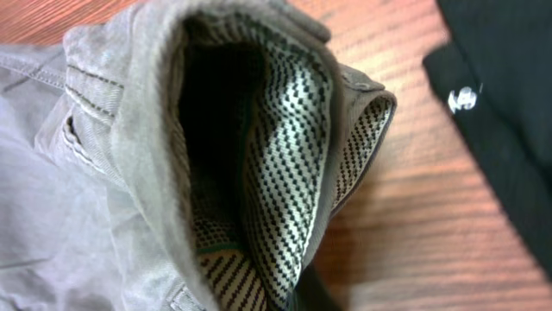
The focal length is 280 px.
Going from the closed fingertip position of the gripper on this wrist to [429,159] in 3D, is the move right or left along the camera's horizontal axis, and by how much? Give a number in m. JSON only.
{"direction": "right", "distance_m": 0.099}

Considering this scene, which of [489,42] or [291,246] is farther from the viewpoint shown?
[489,42]

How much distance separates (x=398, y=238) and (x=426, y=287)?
0.108ft

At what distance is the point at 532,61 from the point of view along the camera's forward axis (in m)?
0.150

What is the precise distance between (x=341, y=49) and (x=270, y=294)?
16.7cm

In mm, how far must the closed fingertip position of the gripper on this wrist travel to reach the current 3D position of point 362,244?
113

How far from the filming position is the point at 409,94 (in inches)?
7.08

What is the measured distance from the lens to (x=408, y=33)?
18.1cm

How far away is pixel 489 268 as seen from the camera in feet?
0.539

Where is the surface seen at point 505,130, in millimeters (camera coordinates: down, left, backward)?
(-14, -133, -158)

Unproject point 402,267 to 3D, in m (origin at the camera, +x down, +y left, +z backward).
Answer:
(0.073, -0.083, -0.179)

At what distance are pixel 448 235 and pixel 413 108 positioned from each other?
0.082 m

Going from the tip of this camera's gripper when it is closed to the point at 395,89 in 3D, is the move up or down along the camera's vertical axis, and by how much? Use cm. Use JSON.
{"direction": "up", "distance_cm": 7.7}

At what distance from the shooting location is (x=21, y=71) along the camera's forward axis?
0.983 feet

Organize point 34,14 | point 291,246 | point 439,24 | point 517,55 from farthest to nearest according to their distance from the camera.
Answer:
point 34,14
point 439,24
point 517,55
point 291,246

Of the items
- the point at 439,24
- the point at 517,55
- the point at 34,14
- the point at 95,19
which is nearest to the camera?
the point at 517,55

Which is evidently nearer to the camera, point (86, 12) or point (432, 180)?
point (432, 180)

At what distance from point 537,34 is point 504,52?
1.5 centimetres

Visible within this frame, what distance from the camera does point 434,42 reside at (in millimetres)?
176

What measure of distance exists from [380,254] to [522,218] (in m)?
0.081

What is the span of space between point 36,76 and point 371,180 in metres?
0.351

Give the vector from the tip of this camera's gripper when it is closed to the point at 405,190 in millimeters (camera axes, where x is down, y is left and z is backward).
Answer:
(-12, -85, -85)

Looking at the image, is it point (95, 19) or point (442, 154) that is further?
point (95, 19)

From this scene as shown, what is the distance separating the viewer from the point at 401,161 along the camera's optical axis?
181mm

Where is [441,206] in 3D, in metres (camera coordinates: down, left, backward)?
(0.033, -0.104, -0.173)

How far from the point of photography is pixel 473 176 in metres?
0.168

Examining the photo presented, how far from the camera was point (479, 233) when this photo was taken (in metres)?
0.166
